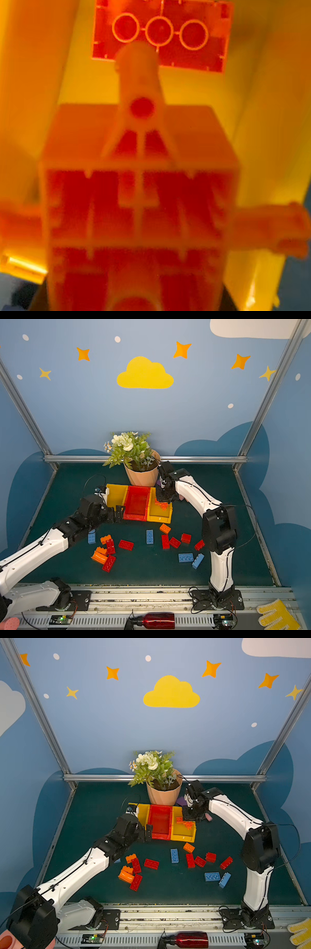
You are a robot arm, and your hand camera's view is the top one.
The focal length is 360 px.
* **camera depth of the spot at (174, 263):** 68 mm
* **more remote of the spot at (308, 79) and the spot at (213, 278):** the spot at (308, 79)
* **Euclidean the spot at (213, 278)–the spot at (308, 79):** 76 mm
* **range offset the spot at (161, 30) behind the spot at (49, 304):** 80 mm
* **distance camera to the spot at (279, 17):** 170 mm
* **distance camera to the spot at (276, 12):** 172 mm
